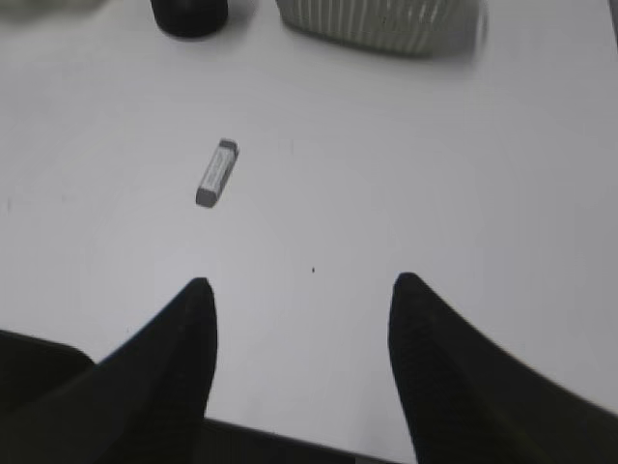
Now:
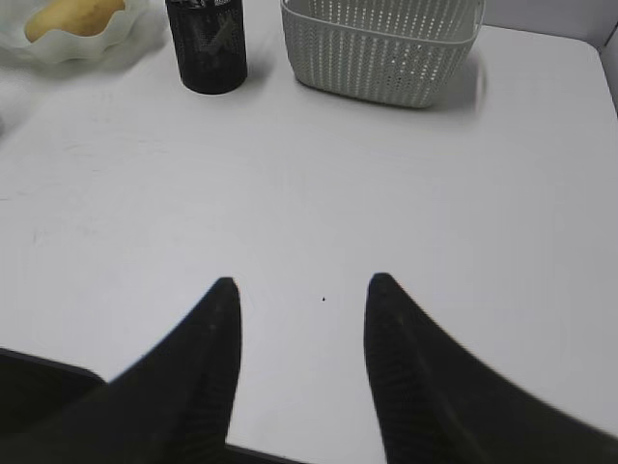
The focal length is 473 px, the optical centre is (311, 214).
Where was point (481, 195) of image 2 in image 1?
[479, 152]
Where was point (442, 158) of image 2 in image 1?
[439, 110]
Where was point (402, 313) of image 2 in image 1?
on the gripper
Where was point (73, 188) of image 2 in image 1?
[42, 146]
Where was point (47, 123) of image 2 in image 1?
[9, 71]
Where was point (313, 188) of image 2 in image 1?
[302, 145]
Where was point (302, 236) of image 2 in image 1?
[291, 198]
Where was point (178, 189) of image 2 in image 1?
[156, 147]
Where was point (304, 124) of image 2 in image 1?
[292, 72]
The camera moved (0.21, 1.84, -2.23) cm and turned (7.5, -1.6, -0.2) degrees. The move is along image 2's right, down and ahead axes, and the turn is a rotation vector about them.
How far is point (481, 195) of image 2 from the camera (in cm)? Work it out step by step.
Match in image 1: (479, 152)
Lens distortion: small
Without the rotation = (479, 152) rotated by (-7.5, 1.6, 0.2) degrees = (493, 215)
Shift in y = 215 - 195 = 20 px
Pixels from centre = 215 - 214 = 1 px
Depth = (focal length * move down - pixels from centre * move ahead) / shift = (473 * 1.84 - 1 * (-2.23)) / 20 = (870.32 - (-2.23)) / 20 = 872.55 / 20 = 43.6 cm
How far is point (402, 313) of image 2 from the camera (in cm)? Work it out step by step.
Match in image 1: it moves with the camera, so can't triangulate
Estimated depth ≈ 9.7 cm
